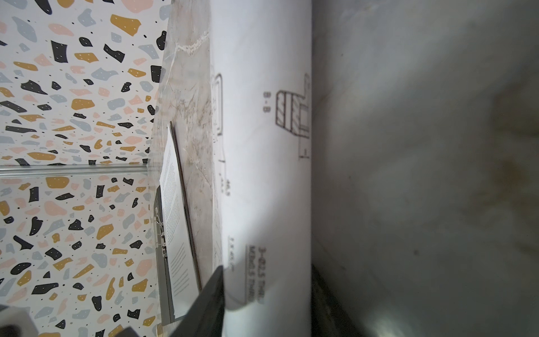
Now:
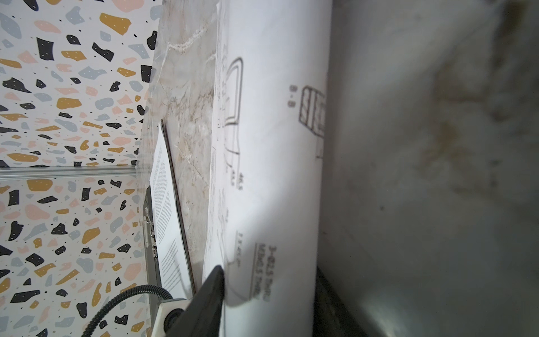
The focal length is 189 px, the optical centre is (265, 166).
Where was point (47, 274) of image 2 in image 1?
[64, 268]
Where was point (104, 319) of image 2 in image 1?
[118, 313]
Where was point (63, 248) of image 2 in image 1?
[79, 243]
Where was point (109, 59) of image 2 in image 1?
[120, 60]
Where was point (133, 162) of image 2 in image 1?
[144, 160]
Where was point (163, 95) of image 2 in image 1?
[172, 96]
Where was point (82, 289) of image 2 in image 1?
[97, 283]
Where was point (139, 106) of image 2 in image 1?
[149, 106]
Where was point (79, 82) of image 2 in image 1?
[92, 83]
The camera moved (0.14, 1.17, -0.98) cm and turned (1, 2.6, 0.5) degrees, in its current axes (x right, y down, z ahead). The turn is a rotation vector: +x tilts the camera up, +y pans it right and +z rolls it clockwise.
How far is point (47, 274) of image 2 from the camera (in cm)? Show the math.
Same point in image 1: (64, 268)
Lens distortion: small, but non-square pixels can throw off triangulation
Estimated depth ≈ 63.4 cm
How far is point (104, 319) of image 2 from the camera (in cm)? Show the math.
Same point in image 1: (118, 313)
Lens distortion: small, but non-square pixels can throw off triangulation
Estimated depth ≈ 65.8 cm
